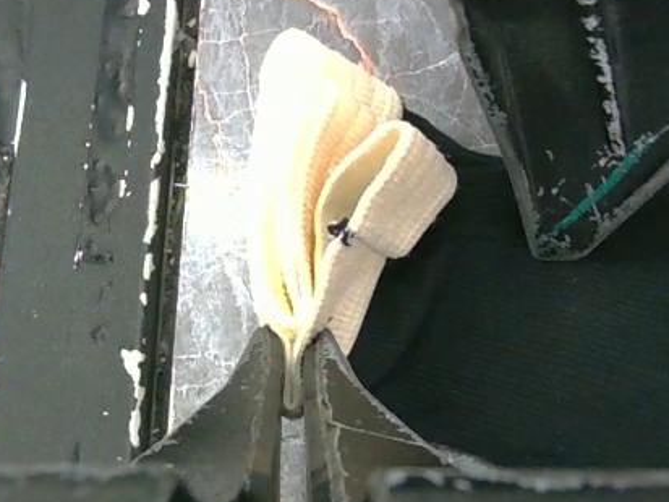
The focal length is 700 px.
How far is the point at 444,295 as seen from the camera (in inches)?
6.91

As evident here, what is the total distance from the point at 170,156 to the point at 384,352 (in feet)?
0.256

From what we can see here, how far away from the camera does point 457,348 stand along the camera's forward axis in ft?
0.566

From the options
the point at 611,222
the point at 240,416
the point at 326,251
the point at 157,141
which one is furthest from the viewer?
the point at 157,141

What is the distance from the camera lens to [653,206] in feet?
0.585

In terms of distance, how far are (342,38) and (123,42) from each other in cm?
6.1

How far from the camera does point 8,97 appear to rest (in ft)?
0.613

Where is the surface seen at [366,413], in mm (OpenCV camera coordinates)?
(4, 22, 96)

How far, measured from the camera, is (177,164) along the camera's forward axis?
0.189 m

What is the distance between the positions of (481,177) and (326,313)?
69 mm

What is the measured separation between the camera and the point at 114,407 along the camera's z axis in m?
0.174

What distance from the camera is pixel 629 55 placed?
13.4 cm

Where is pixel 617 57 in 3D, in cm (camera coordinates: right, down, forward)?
(5.3, -3.6, 13.4)

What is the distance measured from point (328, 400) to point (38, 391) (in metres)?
0.104

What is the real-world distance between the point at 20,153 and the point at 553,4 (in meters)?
0.137

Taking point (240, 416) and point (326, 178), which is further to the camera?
point (326, 178)

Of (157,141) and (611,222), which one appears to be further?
(157,141)

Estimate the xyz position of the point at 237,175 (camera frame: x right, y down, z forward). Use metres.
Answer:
(-0.026, -0.020, 0.189)

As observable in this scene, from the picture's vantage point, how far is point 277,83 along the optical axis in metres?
0.156

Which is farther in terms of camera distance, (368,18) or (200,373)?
(368,18)

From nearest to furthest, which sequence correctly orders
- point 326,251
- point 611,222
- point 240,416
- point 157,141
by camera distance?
1. point 240,416
2. point 326,251
3. point 611,222
4. point 157,141

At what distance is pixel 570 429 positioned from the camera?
0.557 feet
